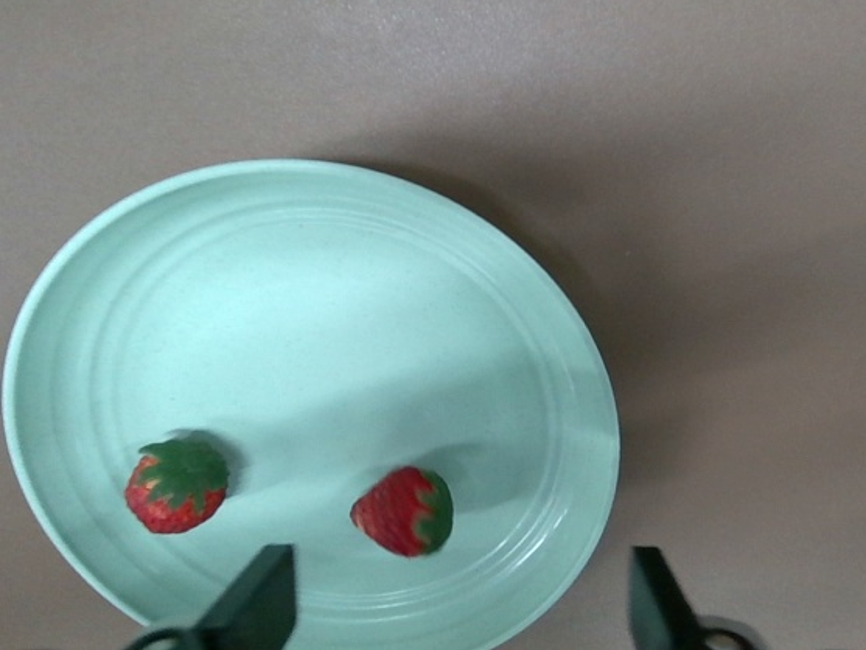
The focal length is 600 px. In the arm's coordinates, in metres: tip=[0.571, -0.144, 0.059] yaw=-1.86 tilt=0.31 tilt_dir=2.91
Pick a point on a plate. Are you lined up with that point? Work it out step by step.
Plate: at (311, 313)
Going straight down, the gripper lands at: (470, 443)
Gap right in the picture ≈ -0.052 m
Gap up in the picture ≈ 0.050 m
Picture right, in the arm's axes = (cos(yaw), sin(yaw)) = (cos(-1.86), sin(-1.86)) = (-0.285, -0.958)
Picture up, in the arm's axes = (-sin(yaw), cos(yaw)) = (0.958, -0.285)
Move = gap right × picture right + gap up × picture up = -0.052 × (-0.285, -0.958) + 0.050 × (0.958, -0.285) = (0.063, 0.036) m
New position = tip + move = (0.571, -0.144) + (0.063, 0.036) = (0.634, -0.108) m
Length of the move = √(0.063² + 0.036²) = 0.073 m
Lined up (within 0.02 m)? 0.073 ≥ 0.02, so no
